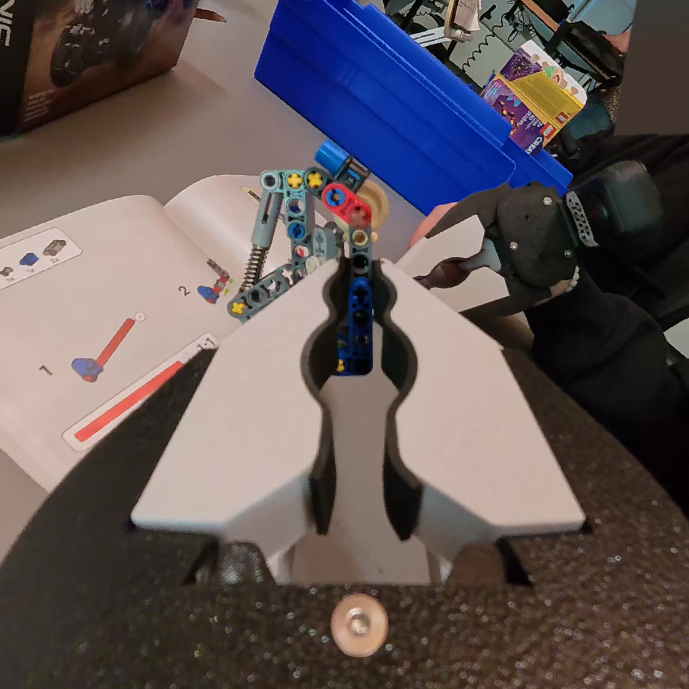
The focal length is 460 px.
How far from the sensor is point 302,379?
9.0 centimetres

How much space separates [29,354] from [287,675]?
169 millimetres

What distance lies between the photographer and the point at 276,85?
458mm

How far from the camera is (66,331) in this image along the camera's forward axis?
0.184 metres

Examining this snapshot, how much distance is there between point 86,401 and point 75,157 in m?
0.157

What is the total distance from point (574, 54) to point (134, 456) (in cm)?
306.9

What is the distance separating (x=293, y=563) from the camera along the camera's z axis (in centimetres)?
18.6

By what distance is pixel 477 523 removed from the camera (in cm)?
6.6

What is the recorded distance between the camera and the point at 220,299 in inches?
8.83

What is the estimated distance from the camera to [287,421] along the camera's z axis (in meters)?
0.082

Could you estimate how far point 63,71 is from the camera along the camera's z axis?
0.778 ft

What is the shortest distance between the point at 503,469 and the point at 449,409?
0.048 feet

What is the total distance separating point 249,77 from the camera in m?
0.454

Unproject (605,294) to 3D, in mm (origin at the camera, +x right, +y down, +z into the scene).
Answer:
(228, -45, 385)

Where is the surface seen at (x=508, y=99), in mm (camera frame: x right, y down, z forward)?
(274, -407, 713)

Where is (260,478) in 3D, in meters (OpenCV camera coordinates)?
(-0.013, 0.020, 0.072)
